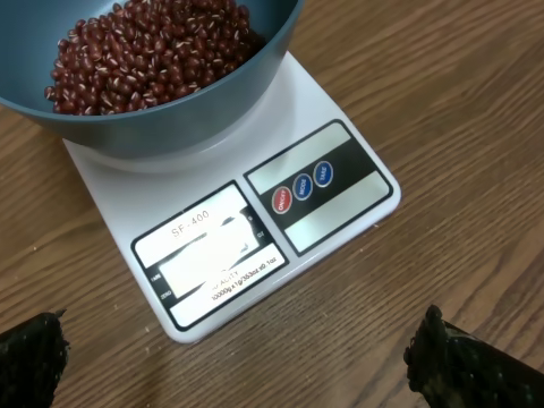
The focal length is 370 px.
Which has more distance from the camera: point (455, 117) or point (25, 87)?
point (455, 117)

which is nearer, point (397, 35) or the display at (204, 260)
display at (204, 260)

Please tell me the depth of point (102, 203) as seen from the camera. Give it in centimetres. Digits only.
20.3

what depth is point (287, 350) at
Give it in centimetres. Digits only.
19.6

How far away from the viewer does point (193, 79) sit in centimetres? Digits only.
18.7

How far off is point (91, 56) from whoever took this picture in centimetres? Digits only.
19.2

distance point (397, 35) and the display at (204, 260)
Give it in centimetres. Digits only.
21.6

